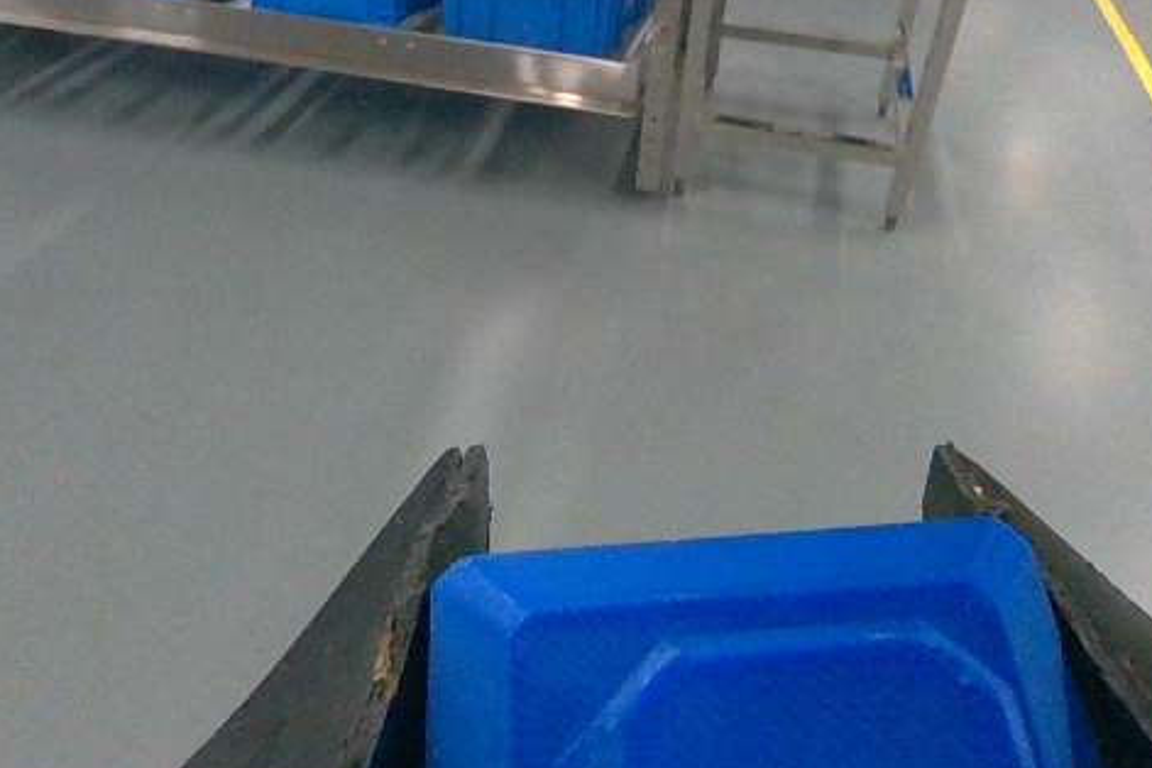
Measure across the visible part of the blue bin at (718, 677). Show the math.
Actual span ≈ 4.7 cm
Endpoints: (431, 677), (1065, 677)
Span in pixels = 1065 − 431 = 634 px
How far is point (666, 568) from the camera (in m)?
0.067
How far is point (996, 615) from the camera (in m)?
0.069
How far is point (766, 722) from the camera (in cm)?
6.1
